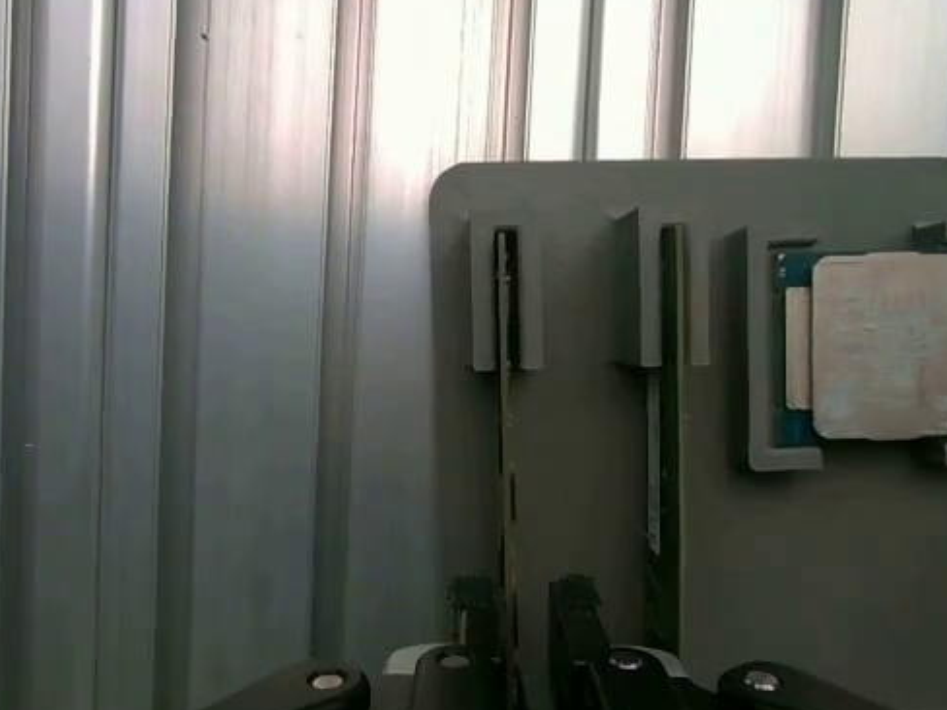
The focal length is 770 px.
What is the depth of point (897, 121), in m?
0.195
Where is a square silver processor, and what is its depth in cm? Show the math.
Position in the image: (899, 357)
Endpoints: (899, 253), (899, 439)
Size in pixels = 439 - 253 = 186 px
Real size ≈ 4.3 cm
Distance from the camera = focal length × real size / size in pixels = 770 × 4.3 / 186 = 17.8 cm
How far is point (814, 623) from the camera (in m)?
0.191
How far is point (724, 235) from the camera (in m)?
0.186
